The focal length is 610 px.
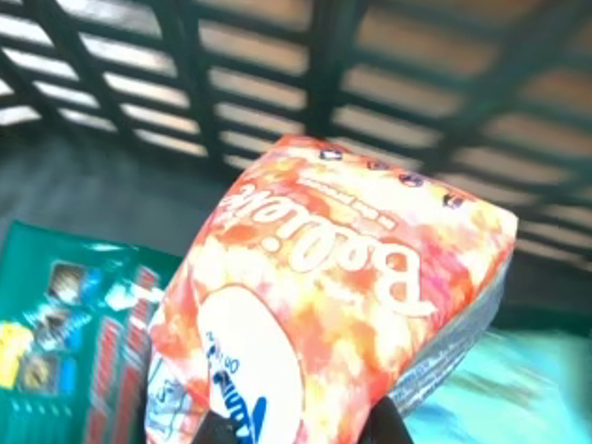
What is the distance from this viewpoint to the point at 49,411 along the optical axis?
228 millimetres

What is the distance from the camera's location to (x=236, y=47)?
0.145 m

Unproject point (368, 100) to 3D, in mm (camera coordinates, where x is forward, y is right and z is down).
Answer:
(151, 18, -30)

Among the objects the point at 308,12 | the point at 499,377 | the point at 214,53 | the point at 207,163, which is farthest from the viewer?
the point at 207,163

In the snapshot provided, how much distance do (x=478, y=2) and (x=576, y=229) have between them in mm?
116

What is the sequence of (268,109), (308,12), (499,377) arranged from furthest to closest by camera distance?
(499,377) > (268,109) > (308,12)

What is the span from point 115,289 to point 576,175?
0.168m

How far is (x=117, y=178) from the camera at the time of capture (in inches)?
9.97

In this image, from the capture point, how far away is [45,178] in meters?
0.254

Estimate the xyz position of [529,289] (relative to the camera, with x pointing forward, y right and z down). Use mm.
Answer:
(239, 93, 27)

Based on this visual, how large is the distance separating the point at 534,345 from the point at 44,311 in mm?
184

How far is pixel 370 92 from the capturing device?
147 millimetres

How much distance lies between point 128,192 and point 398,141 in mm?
129

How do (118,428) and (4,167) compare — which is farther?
(4,167)

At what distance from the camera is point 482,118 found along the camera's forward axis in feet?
0.468

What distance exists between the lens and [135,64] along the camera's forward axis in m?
0.171

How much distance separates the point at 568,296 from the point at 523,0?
0.558ft

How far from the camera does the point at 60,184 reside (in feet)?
0.834

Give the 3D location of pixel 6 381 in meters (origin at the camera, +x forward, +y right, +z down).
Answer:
(0.228, -0.107, 0.059)

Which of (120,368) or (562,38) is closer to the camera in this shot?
(562,38)

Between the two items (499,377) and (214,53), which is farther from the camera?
(499,377)

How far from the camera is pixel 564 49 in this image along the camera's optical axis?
10.7cm

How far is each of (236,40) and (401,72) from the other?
0.039 m
